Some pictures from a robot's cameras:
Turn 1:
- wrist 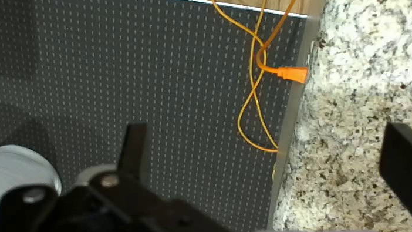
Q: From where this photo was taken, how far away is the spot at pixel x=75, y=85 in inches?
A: 60.9
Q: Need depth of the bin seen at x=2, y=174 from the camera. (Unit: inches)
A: 62.8
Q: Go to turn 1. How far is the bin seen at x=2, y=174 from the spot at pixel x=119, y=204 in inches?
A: 66.0
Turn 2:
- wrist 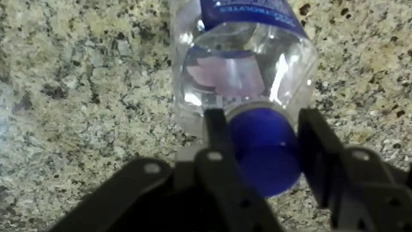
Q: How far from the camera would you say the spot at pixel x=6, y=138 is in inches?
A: 14.5
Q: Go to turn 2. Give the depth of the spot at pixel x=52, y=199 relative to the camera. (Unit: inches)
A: 16.5
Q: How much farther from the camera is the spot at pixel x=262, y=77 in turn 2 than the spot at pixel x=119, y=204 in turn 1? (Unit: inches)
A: 3.1
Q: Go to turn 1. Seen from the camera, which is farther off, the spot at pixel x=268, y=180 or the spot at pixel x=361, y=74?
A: spot at pixel x=268, y=180
